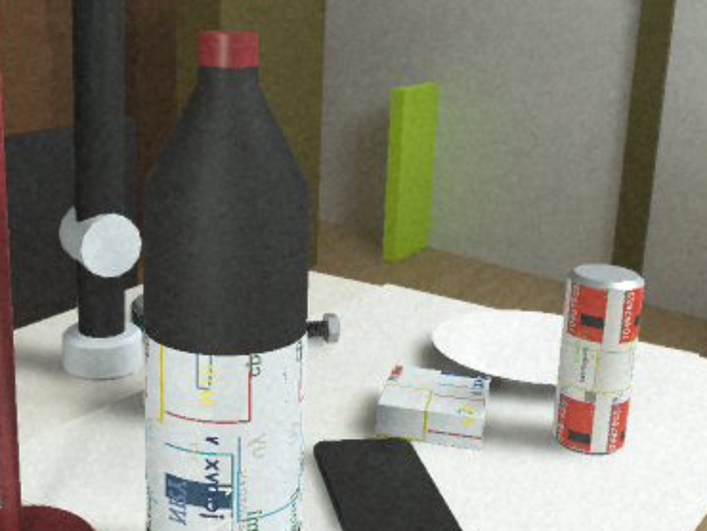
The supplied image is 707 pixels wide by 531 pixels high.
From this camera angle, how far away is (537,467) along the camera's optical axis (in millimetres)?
744

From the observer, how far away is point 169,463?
20.77 inches

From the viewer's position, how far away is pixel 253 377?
1.673 ft

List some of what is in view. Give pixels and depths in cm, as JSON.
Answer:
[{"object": "can", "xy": [597, 358], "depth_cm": 74.2}, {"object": "phone", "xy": [388, 503], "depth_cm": 66.5}]

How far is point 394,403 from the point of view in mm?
769

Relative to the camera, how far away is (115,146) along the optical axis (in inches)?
31.97

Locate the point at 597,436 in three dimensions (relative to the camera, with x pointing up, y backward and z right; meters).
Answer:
(-0.125, -0.758, 0.176)

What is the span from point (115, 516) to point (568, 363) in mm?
342

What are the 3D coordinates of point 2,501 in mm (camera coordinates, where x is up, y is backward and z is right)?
(-135, -566, -201)

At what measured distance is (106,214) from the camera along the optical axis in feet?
2.69

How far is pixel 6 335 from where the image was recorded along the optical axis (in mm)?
538

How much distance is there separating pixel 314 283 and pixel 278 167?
64.8 cm

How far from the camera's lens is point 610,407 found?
75.3 cm
